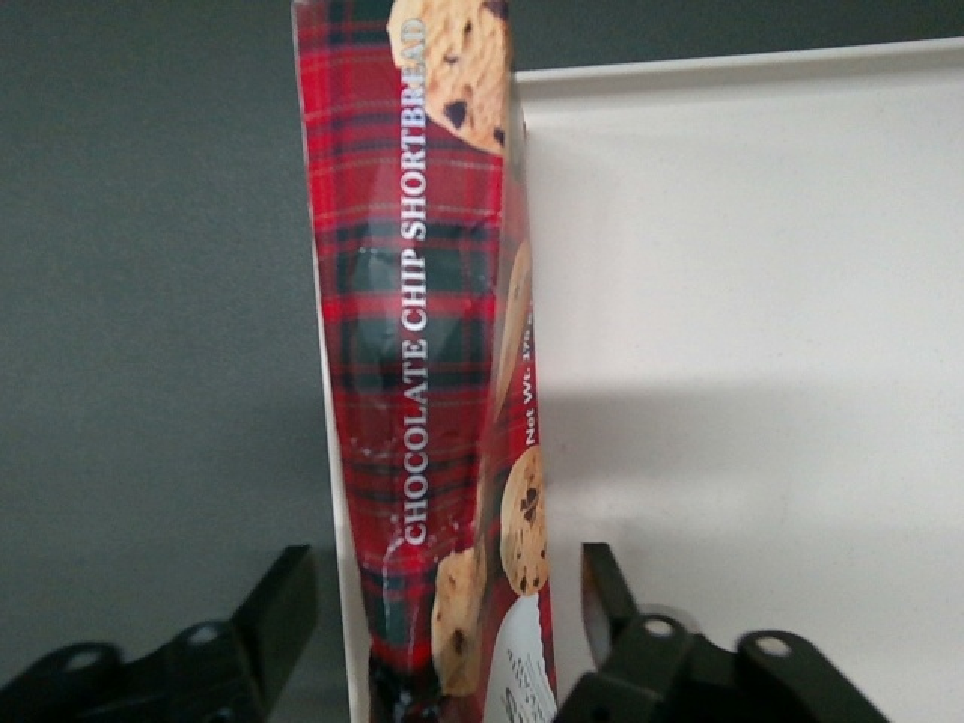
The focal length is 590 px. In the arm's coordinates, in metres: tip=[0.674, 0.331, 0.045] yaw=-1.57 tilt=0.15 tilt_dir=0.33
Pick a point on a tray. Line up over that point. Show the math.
Tray: at (753, 302)
Where the gripper would land: (442, 556)
Gap right in the picture ≈ 0.101 m
Gap up in the picture ≈ 0.074 m
Picture right, in the arm's axes = (cos(yaw), sin(yaw)) = (cos(-1.57), sin(-1.57)) = (0.001, -1.000)
Picture up, in the arm's axes = (-sin(yaw), cos(yaw)) = (1.000, 0.001)
Move = gap right × picture right + gap up × picture up = 0.101 × (0.001, -1.000) + 0.074 × (1.000, 0.001) = (0.074, -0.101) m
New position = tip + move = (0.674, 0.331) + (0.074, -0.101) = (0.748, 0.230) m
Length of the move = √(0.074² + (-0.101)²) = 0.125 m
Lined up before the move (within 0.02 m)? 0.125 ≥ 0.02, so no
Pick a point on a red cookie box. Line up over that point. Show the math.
Red cookie box: at (428, 377)
Where the gripper would land: (442, 556)
Gap right in the picture ≈ 0.007 m, ignoring height (the point only appears left of the landing spot because of the viewpoint)
Gap up in the picture ≈ 0.053 m
Picture right, in the arm's axes = (cos(yaw), sin(yaw)) = (cos(-1.57), sin(-1.57)) = (0.001, -1.000)
Picture up, in the arm's axes = (-sin(yaw), cos(yaw)) = (1.000, 0.001)
Move = gap right × picture right + gap up × picture up = 0.007 × (0.001, -1.000) + 0.053 × (1.000, 0.001) = (0.053, -0.007) m
New position = tip + move = (0.674, 0.331) + (0.053, -0.007) = (0.727, 0.324) m
Length of the move = √(0.053² + (-0.007)²) = 0.053 m
Lined up before the move (within 0.02 m)? 0.053 ≥ 0.02, so no
